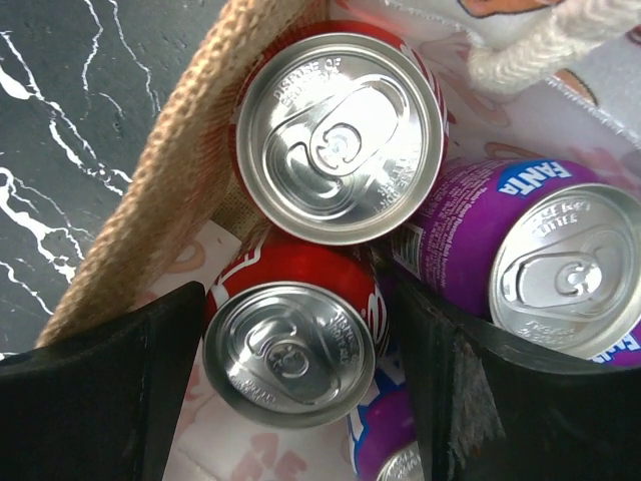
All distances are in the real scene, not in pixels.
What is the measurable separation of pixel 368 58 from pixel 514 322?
7.8 centimetres

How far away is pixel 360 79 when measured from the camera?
96 millimetres

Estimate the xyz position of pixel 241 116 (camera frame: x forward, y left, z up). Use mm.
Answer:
(97, 20, 32)

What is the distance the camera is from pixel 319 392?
0.12m

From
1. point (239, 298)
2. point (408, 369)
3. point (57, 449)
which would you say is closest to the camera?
point (57, 449)

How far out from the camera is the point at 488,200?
107 mm

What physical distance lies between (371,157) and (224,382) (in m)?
0.08

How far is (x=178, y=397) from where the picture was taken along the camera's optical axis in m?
0.12

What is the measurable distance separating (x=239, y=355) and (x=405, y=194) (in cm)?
6.6

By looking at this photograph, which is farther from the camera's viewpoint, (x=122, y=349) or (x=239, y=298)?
(x=239, y=298)

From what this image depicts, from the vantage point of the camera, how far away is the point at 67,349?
0.08 meters

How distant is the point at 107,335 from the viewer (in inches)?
3.51

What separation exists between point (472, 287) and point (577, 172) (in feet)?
0.13

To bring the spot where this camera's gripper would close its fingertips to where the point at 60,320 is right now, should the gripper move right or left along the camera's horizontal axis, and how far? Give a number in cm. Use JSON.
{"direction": "left", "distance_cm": 5.1}

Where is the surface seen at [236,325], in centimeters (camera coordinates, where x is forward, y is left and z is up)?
(11.3, 2.4, -2.3)

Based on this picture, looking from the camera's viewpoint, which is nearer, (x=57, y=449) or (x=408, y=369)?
(x=57, y=449)

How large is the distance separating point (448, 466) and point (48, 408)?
8.8cm

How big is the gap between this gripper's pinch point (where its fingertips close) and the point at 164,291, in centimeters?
5.2

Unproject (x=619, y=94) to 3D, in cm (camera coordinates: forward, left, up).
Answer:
(8.0, -6.1, 3.1)

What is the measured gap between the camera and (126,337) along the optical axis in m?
0.09

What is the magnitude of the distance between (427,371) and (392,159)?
2.37 inches

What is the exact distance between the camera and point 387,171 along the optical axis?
0.10 meters

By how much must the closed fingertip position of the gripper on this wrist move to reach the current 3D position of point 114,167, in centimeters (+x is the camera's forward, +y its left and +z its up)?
(7.1, 10.8, 6.0)

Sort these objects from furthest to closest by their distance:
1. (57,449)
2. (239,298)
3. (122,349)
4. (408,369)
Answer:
(408,369) → (239,298) → (122,349) → (57,449)

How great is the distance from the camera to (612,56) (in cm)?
7.3

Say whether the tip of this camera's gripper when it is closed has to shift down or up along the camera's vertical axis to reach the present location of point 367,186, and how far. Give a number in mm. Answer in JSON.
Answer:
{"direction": "up", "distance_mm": 32}
